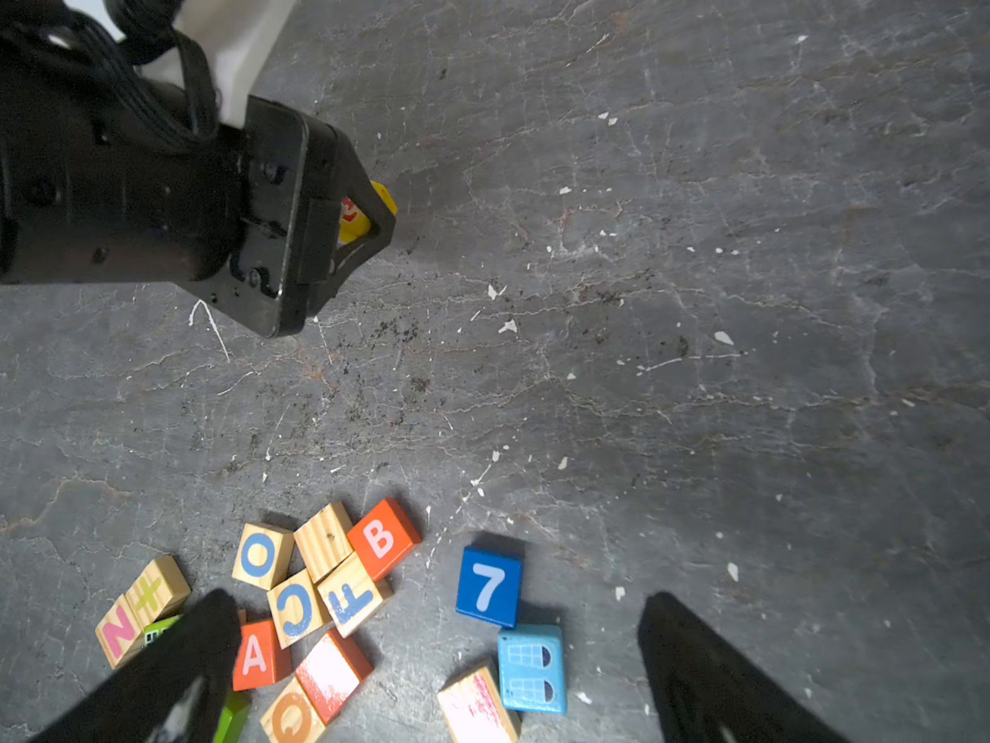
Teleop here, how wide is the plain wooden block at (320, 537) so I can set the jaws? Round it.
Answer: 3 cm
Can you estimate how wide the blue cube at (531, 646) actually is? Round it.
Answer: 3 cm
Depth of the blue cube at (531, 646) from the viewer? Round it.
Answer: 19 cm
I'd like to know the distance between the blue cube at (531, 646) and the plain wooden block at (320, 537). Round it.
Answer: 12 cm
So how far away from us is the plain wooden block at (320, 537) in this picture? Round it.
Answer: 24 cm
